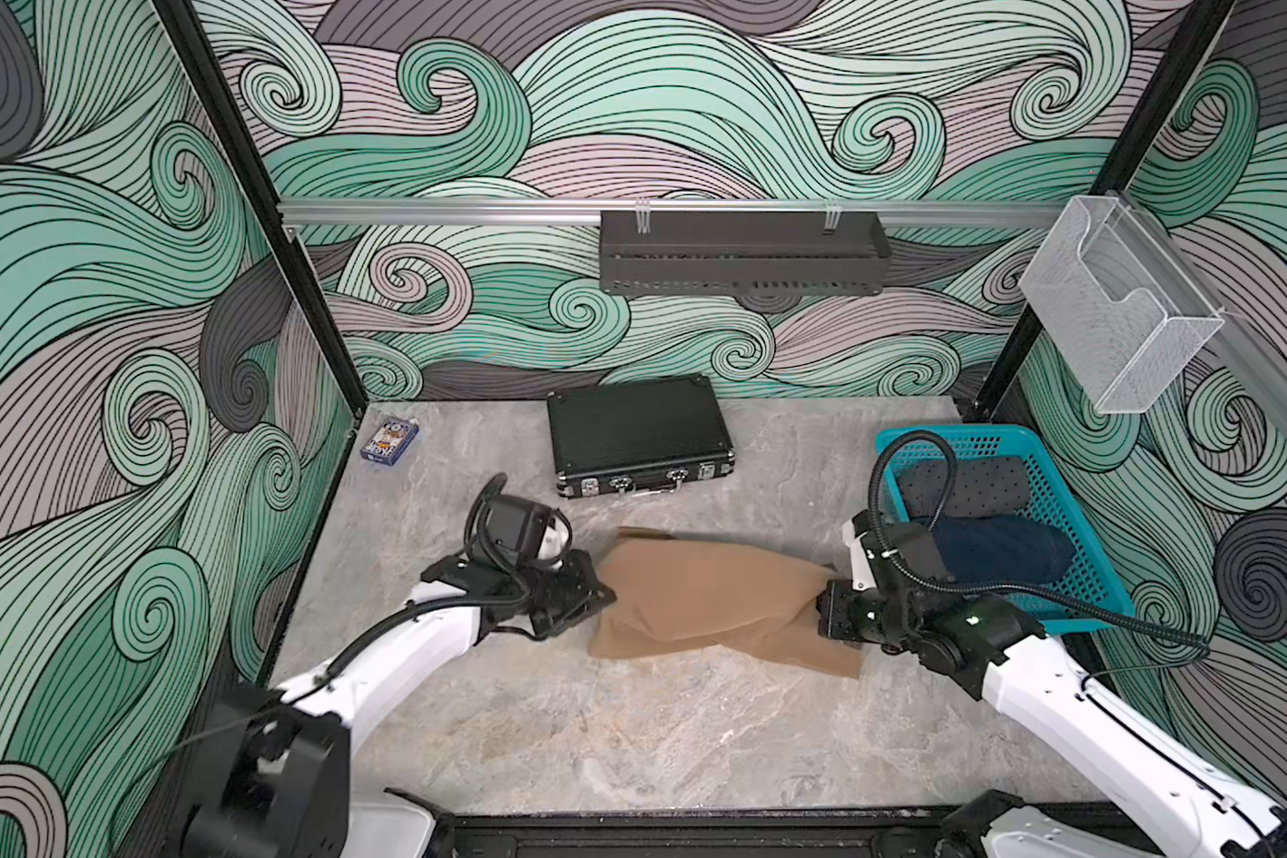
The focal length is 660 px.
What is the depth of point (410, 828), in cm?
61.5
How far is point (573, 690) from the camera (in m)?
0.89
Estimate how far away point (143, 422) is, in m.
0.75
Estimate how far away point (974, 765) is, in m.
0.83
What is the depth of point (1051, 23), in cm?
79.3
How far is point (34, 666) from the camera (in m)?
0.62
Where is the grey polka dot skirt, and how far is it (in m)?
(981, 486), 1.030 m
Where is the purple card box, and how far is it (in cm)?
(390, 440), 116.2 cm
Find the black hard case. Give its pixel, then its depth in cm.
(646, 437), 112.5 cm
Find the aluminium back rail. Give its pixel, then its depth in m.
(295, 212), 0.970 m
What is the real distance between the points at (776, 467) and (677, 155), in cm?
52.2
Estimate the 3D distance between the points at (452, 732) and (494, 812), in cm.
11.6
